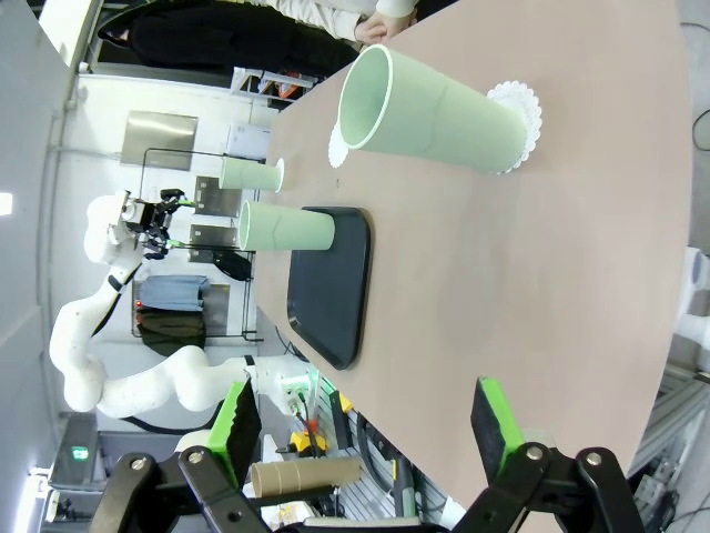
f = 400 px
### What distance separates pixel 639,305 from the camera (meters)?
It's roughly 0.243 m from the lens.

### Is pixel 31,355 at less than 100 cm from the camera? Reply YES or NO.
NO.

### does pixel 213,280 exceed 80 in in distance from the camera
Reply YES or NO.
YES.

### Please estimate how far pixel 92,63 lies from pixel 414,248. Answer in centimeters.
It comes to 457.4 cm.

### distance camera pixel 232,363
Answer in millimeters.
About 1087 mm from the camera.

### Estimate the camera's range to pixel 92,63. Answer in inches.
Estimated at 127.0 in.

